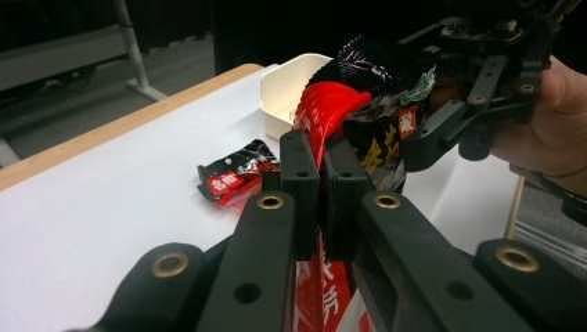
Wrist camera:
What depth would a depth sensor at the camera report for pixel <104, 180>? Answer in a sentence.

Judging by eye, pixel <104, 180> is 15.1 inches from the camera.

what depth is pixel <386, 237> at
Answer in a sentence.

The camera sees pixel <386, 237> at a depth of 2.5 inches.

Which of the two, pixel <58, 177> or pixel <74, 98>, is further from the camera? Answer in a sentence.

Seen from the camera, of pixel <58, 177> and pixel <74, 98> the further one is pixel <74, 98>.

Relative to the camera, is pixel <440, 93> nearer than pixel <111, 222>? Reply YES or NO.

YES

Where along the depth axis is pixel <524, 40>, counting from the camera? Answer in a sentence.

Pixel <524, 40> is at a depth of 6.9 inches.

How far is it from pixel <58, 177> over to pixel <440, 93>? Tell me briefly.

Straight-line distance, pixel <58, 177> to pixel <440, 93>: 17.5 inches.

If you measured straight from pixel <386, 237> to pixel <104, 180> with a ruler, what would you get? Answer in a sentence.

Measured point to point, pixel <386, 237> and pixel <104, 180> are 16.3 inches apart.

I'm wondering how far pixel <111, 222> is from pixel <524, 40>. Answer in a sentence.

As the crow flies, pixel <524, 40> to pixel <111, 222> is 15.7 inches.

